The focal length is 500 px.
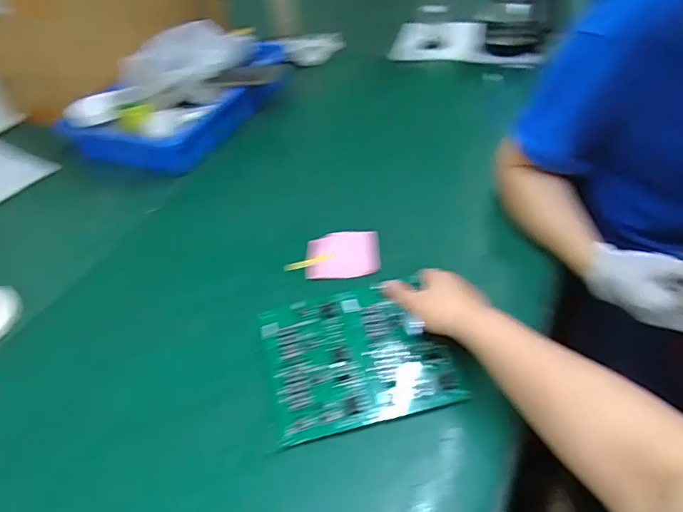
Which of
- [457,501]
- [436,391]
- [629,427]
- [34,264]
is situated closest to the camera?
[629,427]

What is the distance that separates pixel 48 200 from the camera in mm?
890

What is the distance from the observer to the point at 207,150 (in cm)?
95.4

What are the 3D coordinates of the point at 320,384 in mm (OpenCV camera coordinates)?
(-23, 141, 549)

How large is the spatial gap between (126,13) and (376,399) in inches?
37.63

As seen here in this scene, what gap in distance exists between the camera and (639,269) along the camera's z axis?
0.541 metres

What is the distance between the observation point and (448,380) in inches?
21.12

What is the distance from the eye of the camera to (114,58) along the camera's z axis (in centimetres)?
106.2

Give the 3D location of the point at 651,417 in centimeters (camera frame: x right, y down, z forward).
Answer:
(21.0, 10.9, 33.9)

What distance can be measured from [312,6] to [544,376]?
1.240m

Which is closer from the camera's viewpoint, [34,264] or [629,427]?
[629,427]

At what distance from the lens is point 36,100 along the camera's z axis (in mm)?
1104

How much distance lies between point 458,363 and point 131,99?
0.768m

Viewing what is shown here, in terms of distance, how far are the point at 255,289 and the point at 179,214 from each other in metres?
0.233

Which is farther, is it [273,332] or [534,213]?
[534,213]

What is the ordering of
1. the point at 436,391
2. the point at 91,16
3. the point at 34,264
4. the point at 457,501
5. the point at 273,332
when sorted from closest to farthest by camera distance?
the point at 457,501 → the point at 436,391 → the point at 273,332 → the point at 34,264 → the point at 91,16

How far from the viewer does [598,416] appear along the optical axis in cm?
36.0

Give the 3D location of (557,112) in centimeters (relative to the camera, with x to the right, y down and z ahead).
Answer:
(28.1, -18.7, 65.2)

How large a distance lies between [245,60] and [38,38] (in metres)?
0.413

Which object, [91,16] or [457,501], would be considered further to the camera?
[91,16]

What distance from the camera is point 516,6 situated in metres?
1.147

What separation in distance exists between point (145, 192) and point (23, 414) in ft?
1.382

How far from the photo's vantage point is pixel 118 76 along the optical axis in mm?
1079
